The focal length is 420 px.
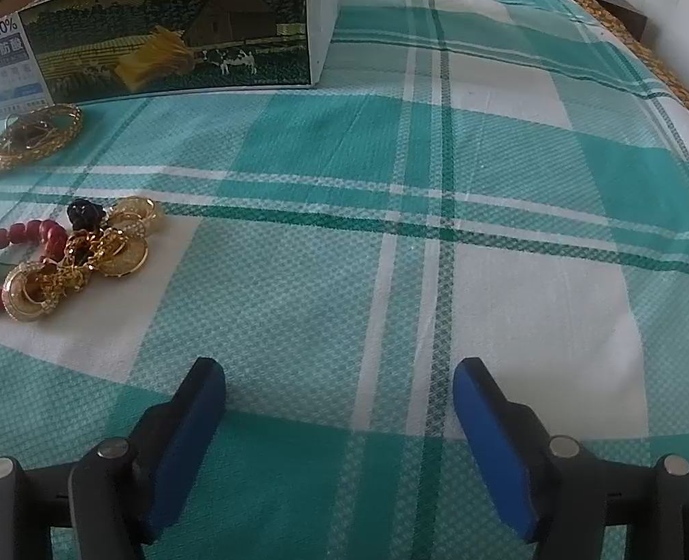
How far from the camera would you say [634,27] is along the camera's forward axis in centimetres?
159.0

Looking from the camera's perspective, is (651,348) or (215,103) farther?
(215,103)

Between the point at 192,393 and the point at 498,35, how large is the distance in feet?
1.107

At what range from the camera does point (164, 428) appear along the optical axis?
0.081 meters

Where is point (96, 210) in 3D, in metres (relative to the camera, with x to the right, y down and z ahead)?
(-0.105, -0.028, 0.154)

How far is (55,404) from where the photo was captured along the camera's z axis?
0.112 meters

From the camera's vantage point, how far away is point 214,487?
0.103 metres

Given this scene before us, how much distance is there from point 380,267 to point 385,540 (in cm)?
9.1

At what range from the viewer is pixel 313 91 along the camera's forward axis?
21.9 cm

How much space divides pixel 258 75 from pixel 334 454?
0.200 meters

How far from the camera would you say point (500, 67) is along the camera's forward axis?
0.807 feet

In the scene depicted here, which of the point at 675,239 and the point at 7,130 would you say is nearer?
the point at 675,239

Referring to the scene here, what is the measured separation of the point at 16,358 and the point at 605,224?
9.94 inches

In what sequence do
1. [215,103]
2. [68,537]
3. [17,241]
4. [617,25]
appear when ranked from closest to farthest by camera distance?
[68,537], [17,241], [215,103], [617,25]

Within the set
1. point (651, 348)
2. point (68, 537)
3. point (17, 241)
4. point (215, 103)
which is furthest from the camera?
point (215, 103)

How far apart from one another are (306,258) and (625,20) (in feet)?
8.332

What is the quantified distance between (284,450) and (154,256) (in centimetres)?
8.9

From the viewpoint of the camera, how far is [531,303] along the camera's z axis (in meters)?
0.140

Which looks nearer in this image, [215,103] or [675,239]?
[675,239]

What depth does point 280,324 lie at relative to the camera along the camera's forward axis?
0.134 metres

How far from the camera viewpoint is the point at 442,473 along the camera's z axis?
0.350 ft

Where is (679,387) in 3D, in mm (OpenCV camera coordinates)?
(126, 43, 116)

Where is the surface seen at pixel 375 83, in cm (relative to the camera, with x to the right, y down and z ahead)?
(1.9, -11.5, 22.5)
